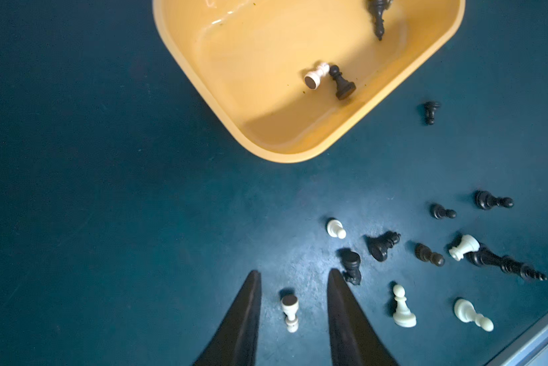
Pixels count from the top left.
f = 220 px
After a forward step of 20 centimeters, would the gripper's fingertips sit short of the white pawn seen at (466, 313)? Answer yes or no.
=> No.
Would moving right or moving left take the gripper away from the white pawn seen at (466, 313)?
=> Left.
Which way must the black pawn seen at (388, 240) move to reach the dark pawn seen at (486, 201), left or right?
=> Right.
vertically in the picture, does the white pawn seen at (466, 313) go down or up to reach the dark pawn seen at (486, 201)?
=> Up.
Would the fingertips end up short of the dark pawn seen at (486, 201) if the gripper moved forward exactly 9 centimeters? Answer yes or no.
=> Yes.
